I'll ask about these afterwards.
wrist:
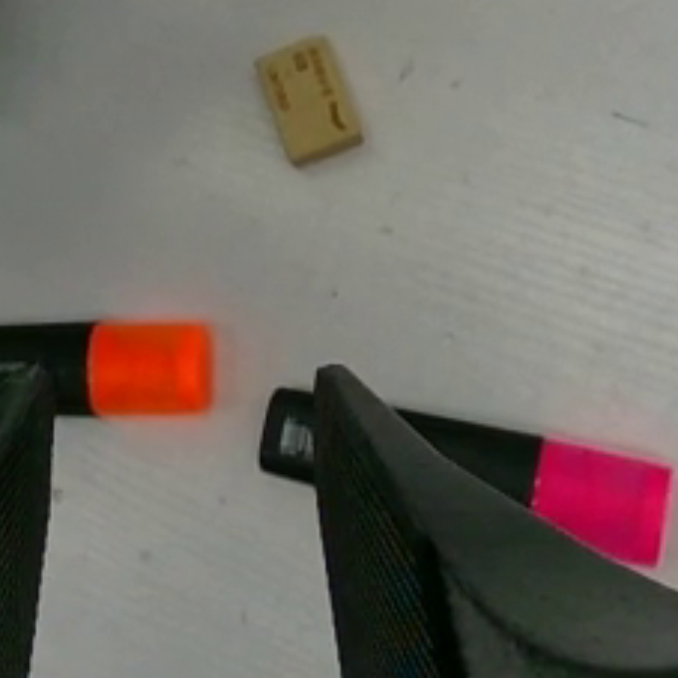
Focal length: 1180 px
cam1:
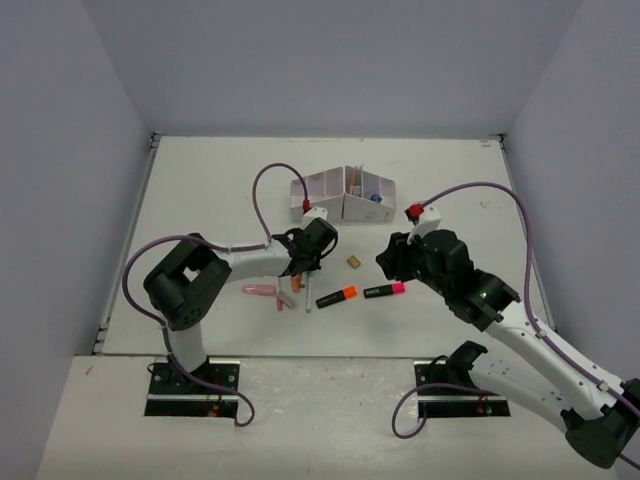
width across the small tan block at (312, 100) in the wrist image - 0.9 in
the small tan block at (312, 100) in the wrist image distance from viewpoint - 13.1 in
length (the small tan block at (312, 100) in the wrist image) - 1.4 in
